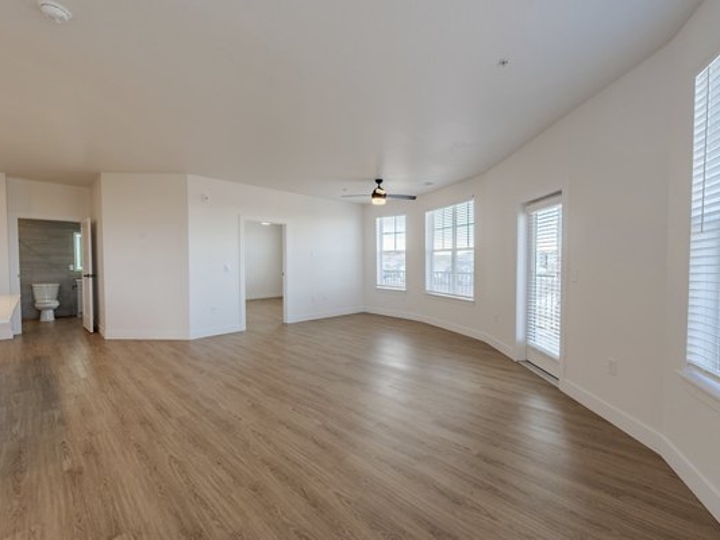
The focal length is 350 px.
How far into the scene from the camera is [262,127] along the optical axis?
142 inches

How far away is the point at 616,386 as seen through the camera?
273cm

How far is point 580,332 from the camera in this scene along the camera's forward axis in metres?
3.17

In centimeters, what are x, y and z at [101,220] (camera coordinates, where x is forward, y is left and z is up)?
(567, 410, 79)

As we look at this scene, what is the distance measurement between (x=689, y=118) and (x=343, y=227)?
6627mm

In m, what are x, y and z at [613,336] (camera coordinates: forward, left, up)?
(2.75, -2.04, -0.53)

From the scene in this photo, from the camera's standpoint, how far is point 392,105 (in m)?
3.09

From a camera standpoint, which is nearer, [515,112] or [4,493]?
[4,493]

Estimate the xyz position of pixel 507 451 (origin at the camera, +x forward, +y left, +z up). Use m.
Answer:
(2.41, -1.03, -1.26)

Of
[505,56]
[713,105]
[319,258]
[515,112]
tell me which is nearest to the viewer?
[713,105]

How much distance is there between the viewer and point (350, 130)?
12.1 feet

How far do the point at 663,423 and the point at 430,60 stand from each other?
2931 millimetres

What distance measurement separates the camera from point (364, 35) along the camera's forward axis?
2.13 meters

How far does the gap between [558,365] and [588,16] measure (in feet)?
10.2

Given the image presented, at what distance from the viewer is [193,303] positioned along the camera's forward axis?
19.3ft

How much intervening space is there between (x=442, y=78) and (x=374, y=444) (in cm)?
276

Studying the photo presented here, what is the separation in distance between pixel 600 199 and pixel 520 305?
1.89 m

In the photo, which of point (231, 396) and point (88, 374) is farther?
point (88, 374)

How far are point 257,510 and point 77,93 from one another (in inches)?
134

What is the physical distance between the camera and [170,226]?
5.78 m

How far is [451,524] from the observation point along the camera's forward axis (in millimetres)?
1762

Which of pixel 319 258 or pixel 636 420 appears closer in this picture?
pixel 636 420

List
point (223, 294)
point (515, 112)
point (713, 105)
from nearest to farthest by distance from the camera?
point (713, 105), point (515, 112), point (223, 294)
